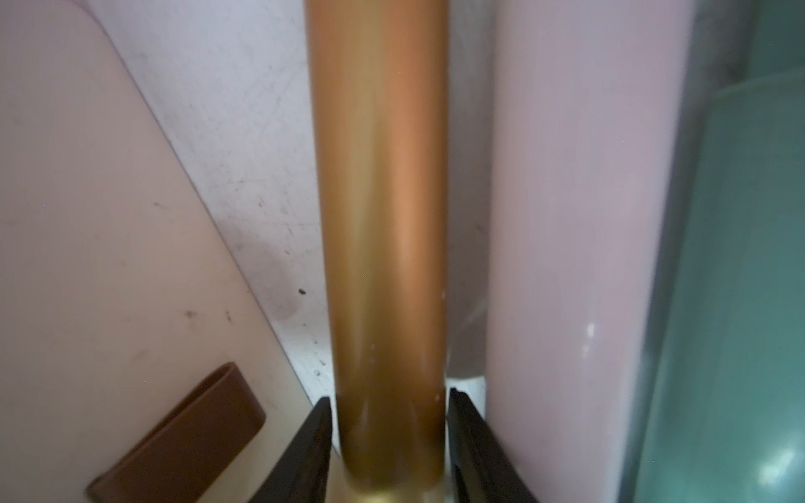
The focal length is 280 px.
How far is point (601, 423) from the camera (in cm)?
6.5
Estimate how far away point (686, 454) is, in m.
0.07
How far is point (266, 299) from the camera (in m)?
0.11
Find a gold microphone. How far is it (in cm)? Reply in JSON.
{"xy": [384, 218], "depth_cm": 6.6}
